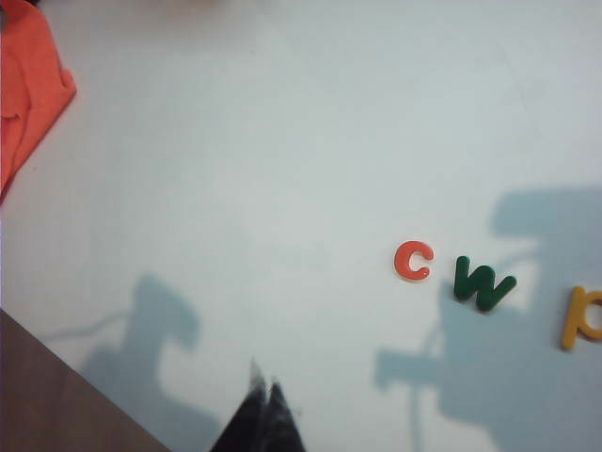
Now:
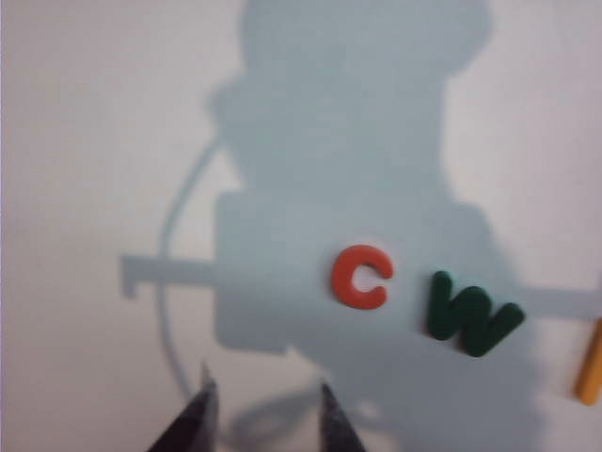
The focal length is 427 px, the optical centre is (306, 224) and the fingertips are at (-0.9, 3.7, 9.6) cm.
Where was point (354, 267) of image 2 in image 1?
[409, 254]
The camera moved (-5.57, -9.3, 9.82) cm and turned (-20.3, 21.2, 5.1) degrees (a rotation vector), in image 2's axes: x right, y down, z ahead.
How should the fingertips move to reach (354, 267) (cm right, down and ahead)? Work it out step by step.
In image 1: (409, 254)
Lens distortion: small
With the camera's turn undone = (409, 254) rotated by (20.3, -21.2, -5.1) degrees = (243, 96)
Disparity in y = 96 - 267 = -171 px
Pixels from centre = 96 - 224 = -128 px
Depth = (focal length * move down - pixels from centre * move ahead) / disparity = (427 * (-9.3) - (-128) * 9.82) / (-171) = (-3971.1 - (-1256.96)) / (-171) = -2714.14 / (-171) = 15.9 cm
Right of the camera = (x - centre x) * depth / focal length = (354 - 306) * 15.9 / 427 = 1.8 cm
Down from the camera = (y - centre y) * depth / focal length = (267 - 224) * 15.9 / 427 = 1.6 cm
From the fingertips = (right, down, depth) - fingertips = (1.8, 1.6, 15.9) - (-0.9, 3.7, 9.6) = (2.7, -2.1, 6.3) cm
If I closed now, would that point be between the fingertips? no
